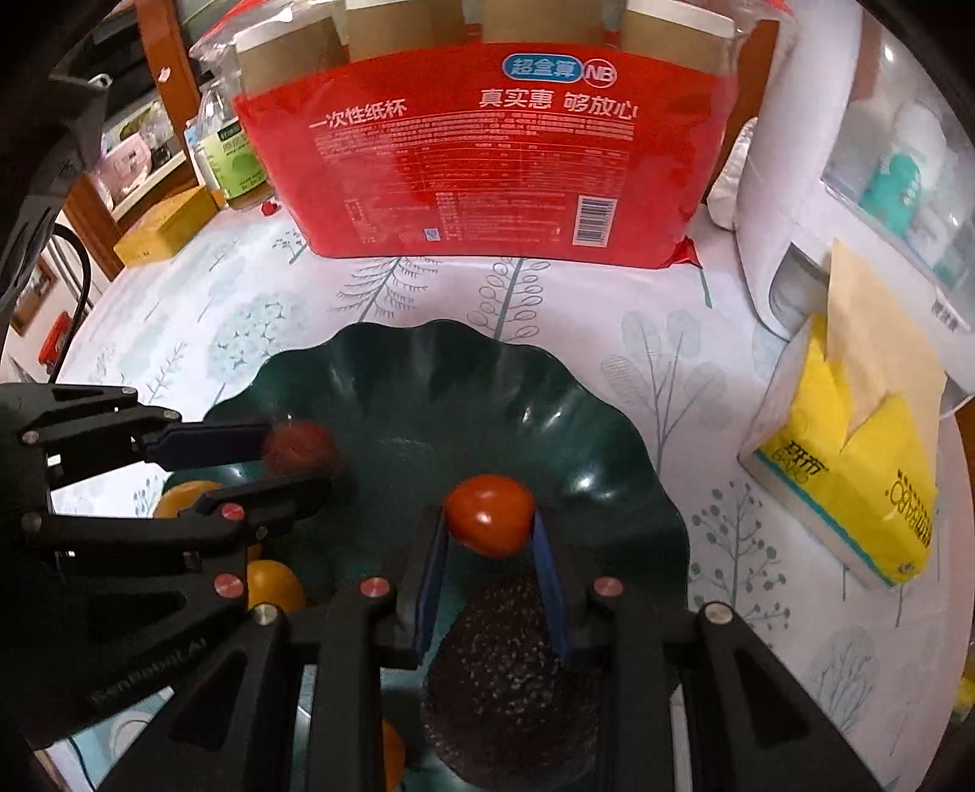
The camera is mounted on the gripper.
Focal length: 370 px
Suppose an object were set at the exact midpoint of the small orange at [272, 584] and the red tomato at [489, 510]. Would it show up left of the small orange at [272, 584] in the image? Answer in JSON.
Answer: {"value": "no"}
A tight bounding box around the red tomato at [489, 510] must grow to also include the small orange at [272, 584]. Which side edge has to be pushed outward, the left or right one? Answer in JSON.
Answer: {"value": "left"}
